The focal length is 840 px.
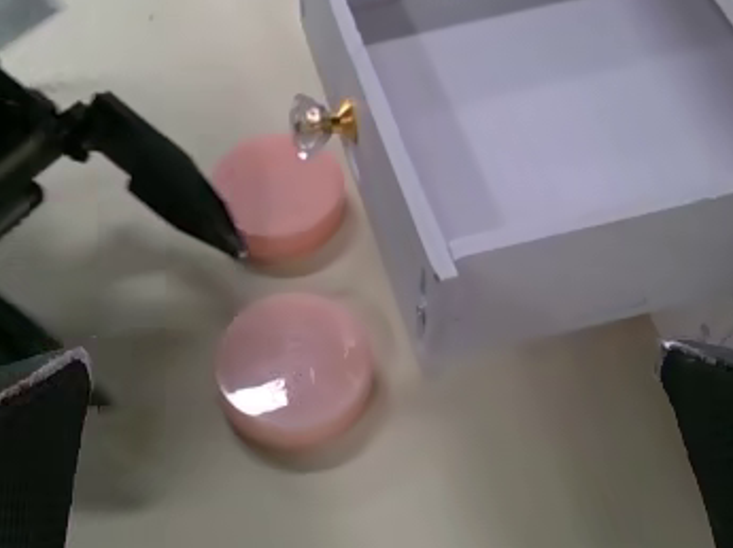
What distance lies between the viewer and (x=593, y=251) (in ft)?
0.619

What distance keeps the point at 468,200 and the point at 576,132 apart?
0.136ft

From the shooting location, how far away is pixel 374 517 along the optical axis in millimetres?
267

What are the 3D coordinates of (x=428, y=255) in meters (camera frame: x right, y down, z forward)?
(0.013, -0.004, 0.185)

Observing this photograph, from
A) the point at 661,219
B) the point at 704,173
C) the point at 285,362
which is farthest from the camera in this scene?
the point at 285,362

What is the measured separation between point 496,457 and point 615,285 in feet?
0.312

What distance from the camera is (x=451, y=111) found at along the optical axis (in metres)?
0.259

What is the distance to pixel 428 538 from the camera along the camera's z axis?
0.263 meters

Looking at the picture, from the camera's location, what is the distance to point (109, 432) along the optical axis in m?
0.283

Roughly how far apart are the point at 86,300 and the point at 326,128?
0.440 feet

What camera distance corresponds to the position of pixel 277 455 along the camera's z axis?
0.912ft

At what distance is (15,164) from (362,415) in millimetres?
140

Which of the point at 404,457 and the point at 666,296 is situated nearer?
the point at 666,296

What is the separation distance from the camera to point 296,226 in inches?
12.48

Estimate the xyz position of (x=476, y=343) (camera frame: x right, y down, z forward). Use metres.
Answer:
(0.027, 0.017, 0.209)

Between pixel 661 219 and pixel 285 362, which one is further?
pixel 285 362

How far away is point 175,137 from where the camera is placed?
1.179ft

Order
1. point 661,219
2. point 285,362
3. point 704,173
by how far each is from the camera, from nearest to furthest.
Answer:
1. point 661,219
2. point 704,173
3. point 285,362

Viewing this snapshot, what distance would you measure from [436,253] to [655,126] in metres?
0.105

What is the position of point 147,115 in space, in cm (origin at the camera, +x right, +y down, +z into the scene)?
(-9.7, -7.0, 36.6)

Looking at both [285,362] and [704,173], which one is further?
[285,362]

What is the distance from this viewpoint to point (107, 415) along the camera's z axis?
286 millimetres

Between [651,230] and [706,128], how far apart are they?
0.079 metres
